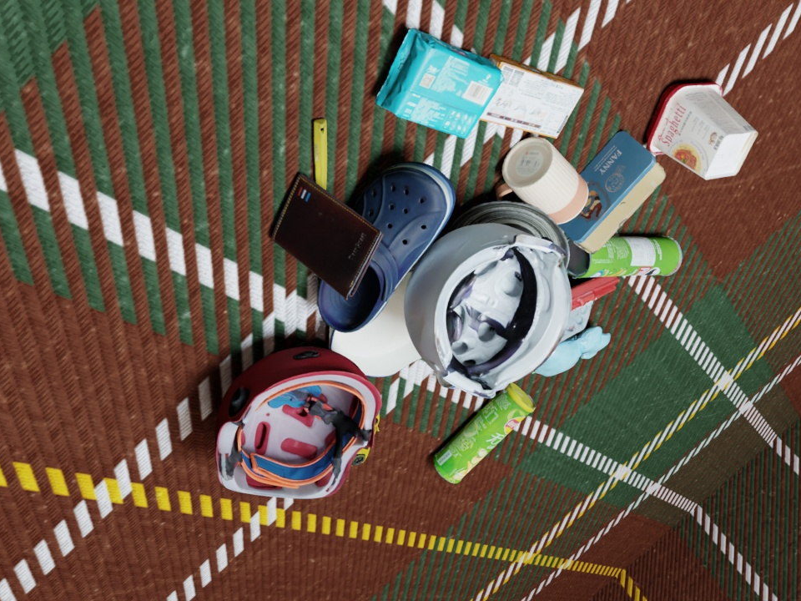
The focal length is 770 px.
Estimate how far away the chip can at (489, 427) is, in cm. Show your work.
Edges: (439, 475), (527, 393)
Actual span across the view ≈ 22.6 cm
Span in pixels = √((527 - 439)² + (475 - 393)²) = 120 px
Depth = focal length × actual span / span in pixels = 770 × 22.6 / 120 = 145.0 cm
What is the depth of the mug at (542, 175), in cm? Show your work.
Edges: (503, 160), (588, 198)
Actual span across the view ≈ 12.8 cm
Span in pixels = √((588 - 503)² + (198 - 160)²) = 93 px
Depth = focal length × actual span / span in pixels = 770 × 12.8 / 93 = 106.0 cm
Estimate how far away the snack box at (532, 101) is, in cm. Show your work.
Edges: (489, 58), (584, 90)
Actual span across the view ≈ 12.6 cm
Span in pixels = √((584 - 489)² + (90 - 58)²) = 100 px
Depth = focal length × actual span / span in pixels = 770 × 12.6 / 100 = 97.0 cm
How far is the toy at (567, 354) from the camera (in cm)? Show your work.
Edges: (534, 372), (609, 333)
Actual span across the view ≈ 15.9 cm
Span in pixels = √((609 - 534)² + (372 - 333)²) = 85 px
Depth = focal length × actual span / span in pixels = 770 × 15.9 / 85 = 144.0 cm
